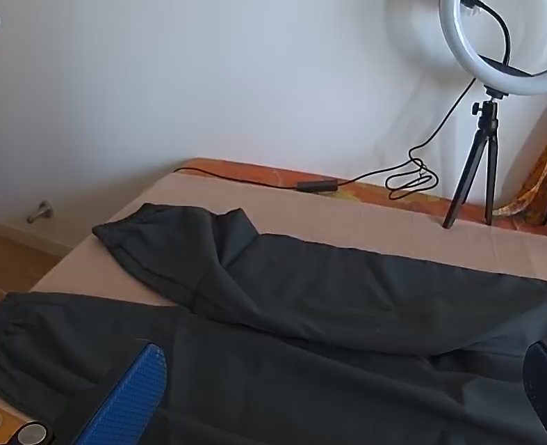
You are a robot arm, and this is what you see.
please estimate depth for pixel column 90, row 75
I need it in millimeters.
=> Pixel column 90, row 75 sits about 842 millimeters away.
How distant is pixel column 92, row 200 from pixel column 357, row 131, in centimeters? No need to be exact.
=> Roughly 66 centimeters in a straight line.
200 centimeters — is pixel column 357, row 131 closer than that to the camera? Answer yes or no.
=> yes
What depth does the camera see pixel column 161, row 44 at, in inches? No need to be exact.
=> 30 inches.
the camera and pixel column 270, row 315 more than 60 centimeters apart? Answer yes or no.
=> no
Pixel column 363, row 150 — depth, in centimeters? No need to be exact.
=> 76 centimeters, roughly.
